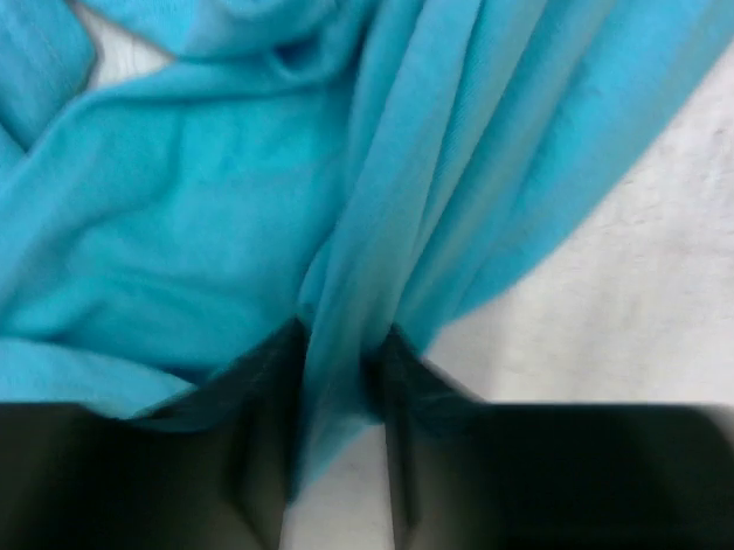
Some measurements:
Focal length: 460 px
please estimate depth for the cloth at (227, 229)
Round it.
Answer:
about 6 inches
Is point (90, 451) more in the foreground than point (153, 98)?
Answer:
yes
Determine the distance from the cloth at (227, 229) to point (708, 124). Round it.
Answer:
about 6 inches
Find the real distance, not the image one, between point (499, 125) and point (90, 451). Round it.
Answer:
about 5 inches
Report the depth value at point (499, 125). Round it.
Answer:
about 5 inches
Estimate the true distance between point (323, 56) and point (288, 423). Round it.
Answer:
about 4 inches
Which is nearer to the camera, would you say: point (288, 423) or point (708, 124)?
Answer:
point (288, 423)
